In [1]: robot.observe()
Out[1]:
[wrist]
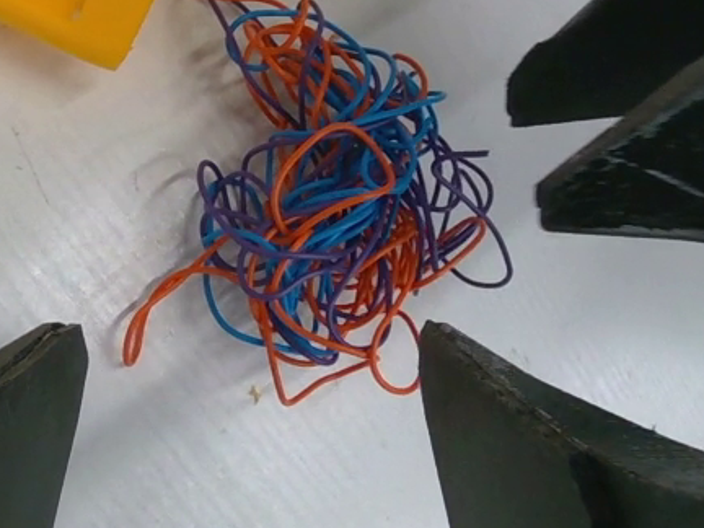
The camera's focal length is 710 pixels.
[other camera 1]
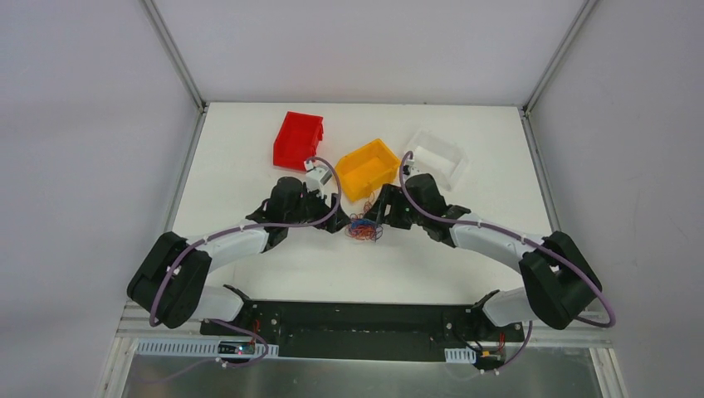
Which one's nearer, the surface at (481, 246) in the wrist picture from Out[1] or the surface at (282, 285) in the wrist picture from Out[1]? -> surface at (282, 285) in the wrist picture from Out[1]
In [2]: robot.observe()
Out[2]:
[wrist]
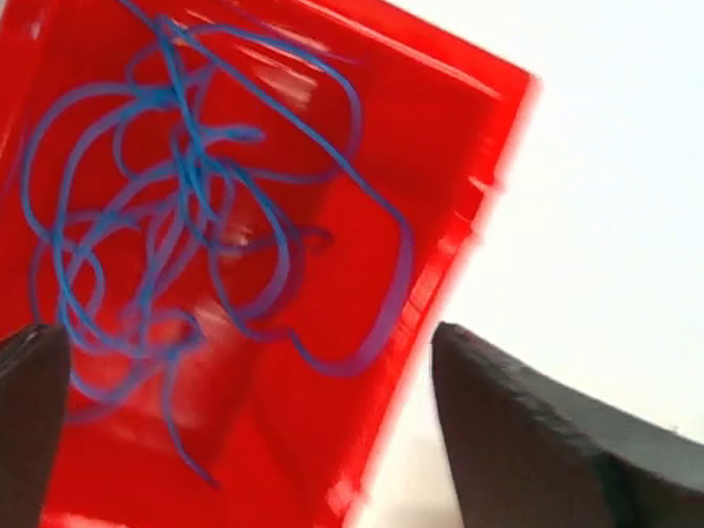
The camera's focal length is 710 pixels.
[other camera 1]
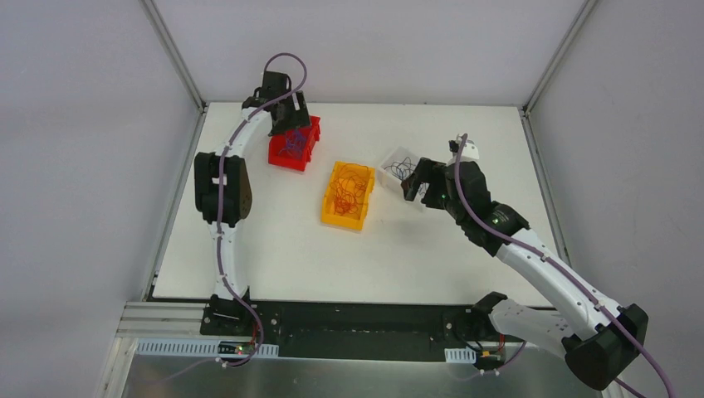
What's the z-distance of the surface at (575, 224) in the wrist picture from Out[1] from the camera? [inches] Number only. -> 6.2
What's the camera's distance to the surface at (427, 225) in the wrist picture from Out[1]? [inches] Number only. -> 8.9
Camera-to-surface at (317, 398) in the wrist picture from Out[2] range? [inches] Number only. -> 8.4
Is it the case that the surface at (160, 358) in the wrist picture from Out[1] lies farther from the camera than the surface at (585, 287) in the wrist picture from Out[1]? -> no
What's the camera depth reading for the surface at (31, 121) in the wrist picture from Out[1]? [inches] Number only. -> 7.6
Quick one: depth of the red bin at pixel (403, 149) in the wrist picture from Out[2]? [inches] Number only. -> 8.2
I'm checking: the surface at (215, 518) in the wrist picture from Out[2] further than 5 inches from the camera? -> yes
